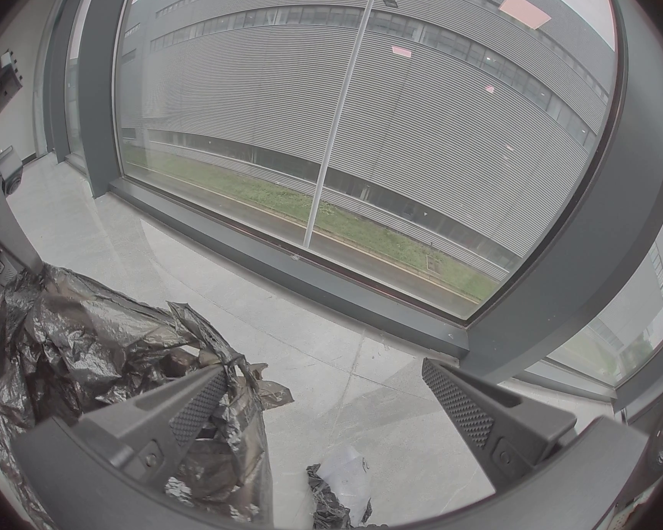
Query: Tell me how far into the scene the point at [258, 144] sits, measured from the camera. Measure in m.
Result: 0.379
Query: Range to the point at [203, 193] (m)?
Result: 0.506
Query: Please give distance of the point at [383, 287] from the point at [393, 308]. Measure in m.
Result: 0.060
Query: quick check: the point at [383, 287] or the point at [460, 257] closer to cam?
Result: point at [460, 257]
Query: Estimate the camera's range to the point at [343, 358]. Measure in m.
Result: 0.377
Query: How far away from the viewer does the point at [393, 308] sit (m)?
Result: 0.444
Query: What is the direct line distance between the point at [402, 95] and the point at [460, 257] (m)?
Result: 0.329
